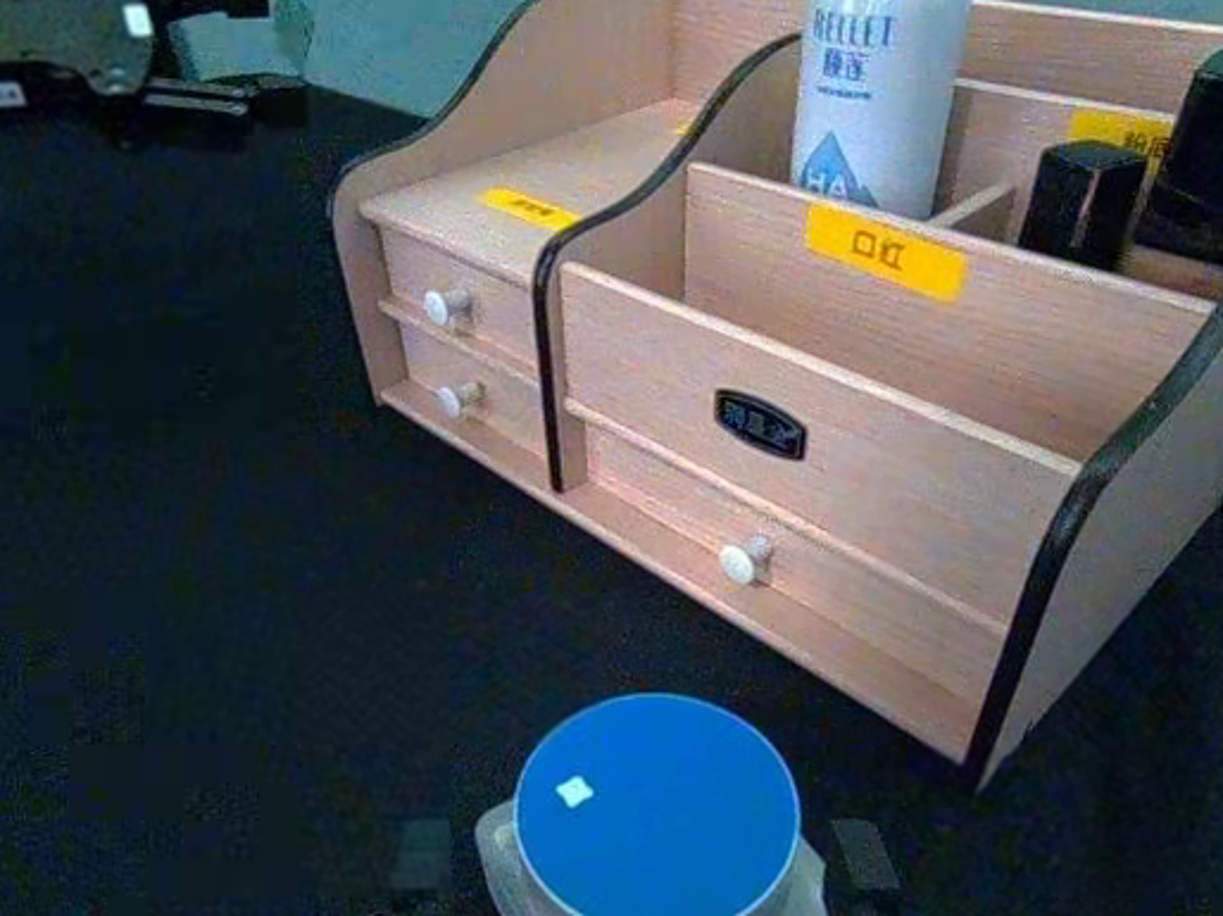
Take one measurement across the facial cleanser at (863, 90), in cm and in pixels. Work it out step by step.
Actual size ≈ 4.3 cm
Edge pixels: (799, 82), (950, 102)
Size in pixels = √((950 − 799)² + (102 − 82)²) = 152 px
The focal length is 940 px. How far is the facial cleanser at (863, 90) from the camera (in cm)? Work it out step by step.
Distance = focal length × actual size ÷ size in pixels = 940 × 4.3 ÷ 152 = 26.6 cm
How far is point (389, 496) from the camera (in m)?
0.345
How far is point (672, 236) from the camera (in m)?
0.306
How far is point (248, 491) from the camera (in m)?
0.351
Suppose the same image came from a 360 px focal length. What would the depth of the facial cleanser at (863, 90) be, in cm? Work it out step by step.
Distance = focal length × actual size ÷ size in pixels = 360 × 4.3 ÷ 152 = 10.2 cm
